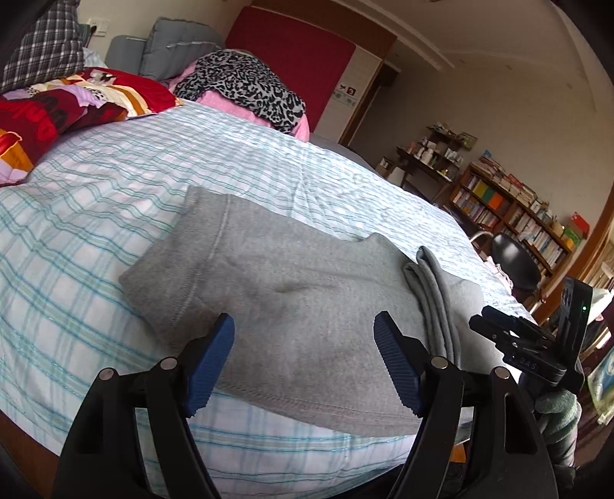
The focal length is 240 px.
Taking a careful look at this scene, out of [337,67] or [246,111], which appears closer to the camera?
[246,111]

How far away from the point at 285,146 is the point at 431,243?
0.51 m

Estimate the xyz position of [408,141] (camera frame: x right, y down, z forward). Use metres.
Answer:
(1.839, -1.961, 3.540)

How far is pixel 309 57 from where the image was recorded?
2.59 m

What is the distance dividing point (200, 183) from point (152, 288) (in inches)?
9.06

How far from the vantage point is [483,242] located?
1925 millimetres

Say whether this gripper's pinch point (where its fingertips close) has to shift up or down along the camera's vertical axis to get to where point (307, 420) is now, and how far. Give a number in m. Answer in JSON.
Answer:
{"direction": "down", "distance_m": 0.071}

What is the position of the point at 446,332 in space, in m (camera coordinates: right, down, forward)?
(0.159, 0.088, 0.219)

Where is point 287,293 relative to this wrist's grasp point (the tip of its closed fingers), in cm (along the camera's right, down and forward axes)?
(-1.2, -0.6, 3.6)

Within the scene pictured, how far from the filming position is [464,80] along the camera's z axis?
2415mm

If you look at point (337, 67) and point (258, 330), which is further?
point (337, 67)

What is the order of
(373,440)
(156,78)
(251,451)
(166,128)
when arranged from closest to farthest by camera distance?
(251,451) < (373,440) < (166,128) < (156,78)

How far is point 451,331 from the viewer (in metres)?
0.22

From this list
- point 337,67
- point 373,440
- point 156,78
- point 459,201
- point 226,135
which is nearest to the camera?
point 373,440

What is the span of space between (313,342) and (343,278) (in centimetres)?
8.4

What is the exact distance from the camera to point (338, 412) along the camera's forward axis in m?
0.12

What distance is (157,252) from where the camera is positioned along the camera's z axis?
0.425 feet

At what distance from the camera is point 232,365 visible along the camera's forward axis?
4.64 inches

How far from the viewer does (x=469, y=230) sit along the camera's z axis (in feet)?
7.24

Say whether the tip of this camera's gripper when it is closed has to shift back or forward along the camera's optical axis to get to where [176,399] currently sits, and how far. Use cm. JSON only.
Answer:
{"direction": "back", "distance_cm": 7.6}

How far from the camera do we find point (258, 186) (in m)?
0.38

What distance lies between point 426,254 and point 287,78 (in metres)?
3.56

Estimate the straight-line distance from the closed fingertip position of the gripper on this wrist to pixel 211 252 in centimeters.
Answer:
8.1

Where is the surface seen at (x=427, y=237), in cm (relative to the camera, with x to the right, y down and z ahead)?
(36.7, -4.7, 63.5)

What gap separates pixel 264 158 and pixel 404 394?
0.55 m

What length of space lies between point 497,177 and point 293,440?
9.430ft

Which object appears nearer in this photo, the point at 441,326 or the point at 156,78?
the point at 441,326
